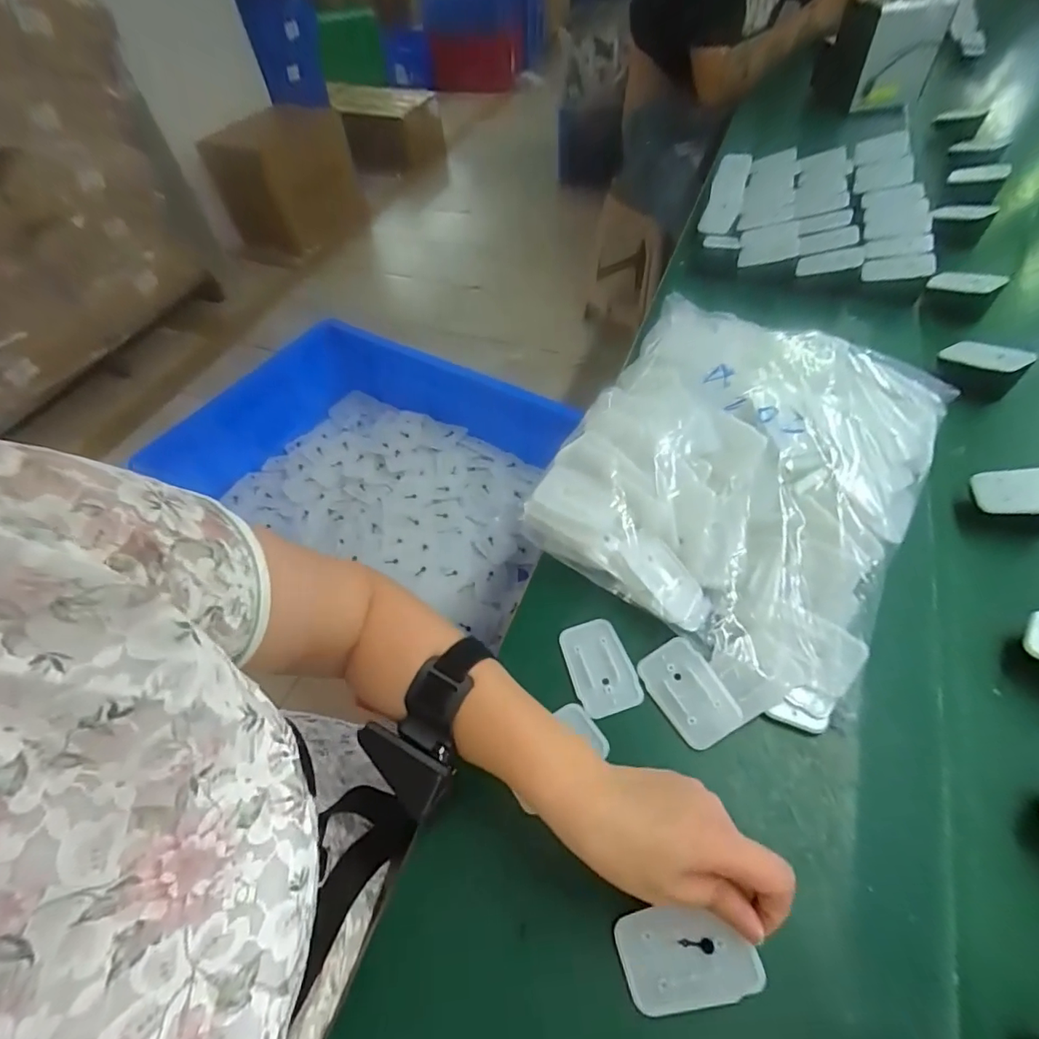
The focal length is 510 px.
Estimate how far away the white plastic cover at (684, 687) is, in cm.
35.3
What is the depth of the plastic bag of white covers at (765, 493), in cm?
42.2
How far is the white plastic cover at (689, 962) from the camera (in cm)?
26.9
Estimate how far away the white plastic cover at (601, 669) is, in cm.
37.5
